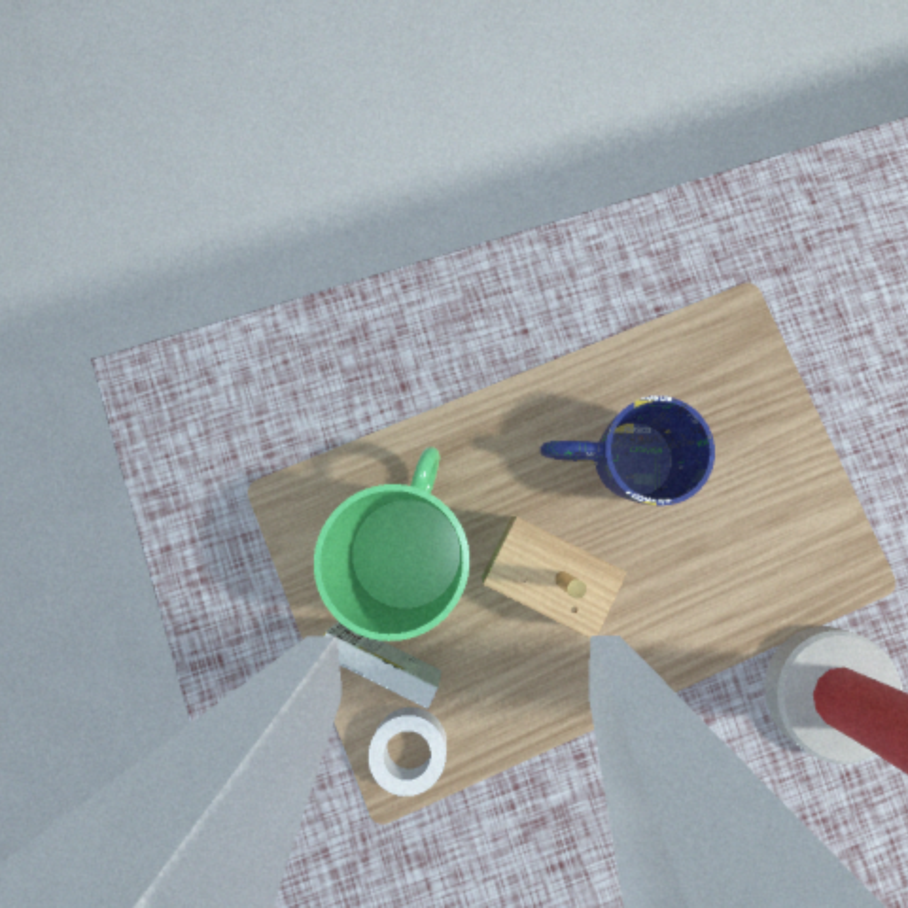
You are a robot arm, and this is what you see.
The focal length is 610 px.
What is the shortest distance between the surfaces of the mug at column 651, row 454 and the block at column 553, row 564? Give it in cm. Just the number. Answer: 4
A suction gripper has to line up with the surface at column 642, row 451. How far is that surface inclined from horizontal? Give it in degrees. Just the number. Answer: 0
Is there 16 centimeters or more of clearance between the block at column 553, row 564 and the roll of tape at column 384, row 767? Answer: No.
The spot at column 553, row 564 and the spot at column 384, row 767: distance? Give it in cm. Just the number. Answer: 18
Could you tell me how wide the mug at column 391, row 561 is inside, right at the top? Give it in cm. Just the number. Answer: 8
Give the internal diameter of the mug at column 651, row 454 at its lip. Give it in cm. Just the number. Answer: 6
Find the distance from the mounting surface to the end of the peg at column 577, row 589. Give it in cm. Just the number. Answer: 5
